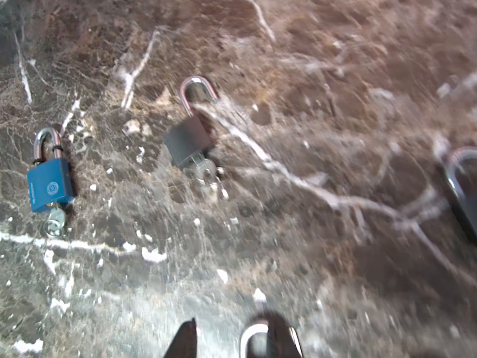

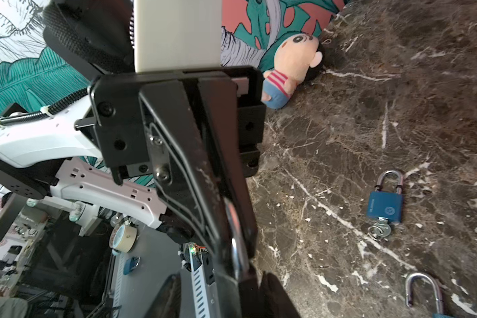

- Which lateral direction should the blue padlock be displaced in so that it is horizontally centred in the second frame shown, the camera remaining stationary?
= left
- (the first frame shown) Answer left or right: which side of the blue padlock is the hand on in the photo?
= right
